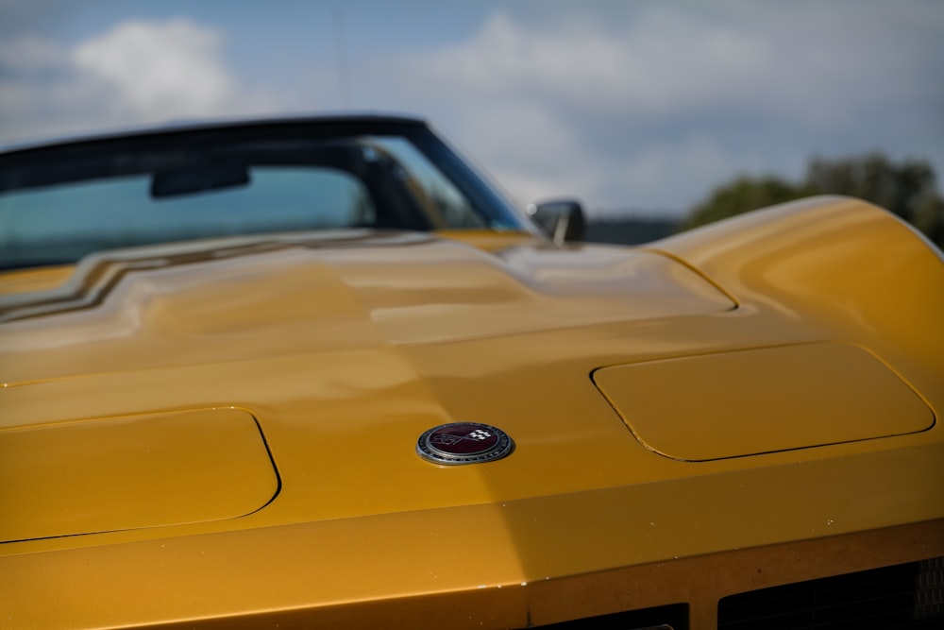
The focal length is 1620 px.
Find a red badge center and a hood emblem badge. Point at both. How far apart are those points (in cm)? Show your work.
Red badge center: pixel (463, 439), depth ≈ 145.0 cm
Hood emblem badge: pixel (463, 444), depth ≈ 144.3 cm
Difference across the image ≈ 0.4 cm
Depth difference = 145.0 - 144.3 = 0.7 cm
Total distance = √(difference across the image² + depth difference²) = √(0.4² + 0.7²) = 0.8 cm
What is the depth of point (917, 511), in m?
1.444
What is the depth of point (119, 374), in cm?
159.8
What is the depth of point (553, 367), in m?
1.583
